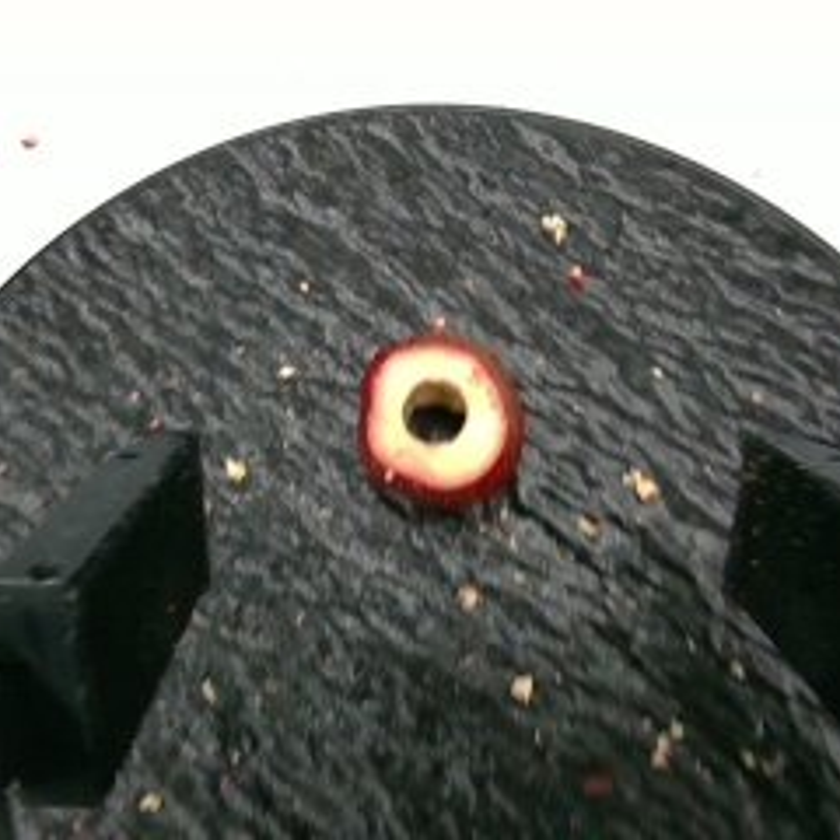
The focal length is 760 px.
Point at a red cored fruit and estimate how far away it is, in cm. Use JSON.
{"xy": [442, 428], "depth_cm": 13.2}
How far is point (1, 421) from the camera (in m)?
0.150
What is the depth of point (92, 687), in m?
0.070
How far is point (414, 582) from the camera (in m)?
0.141
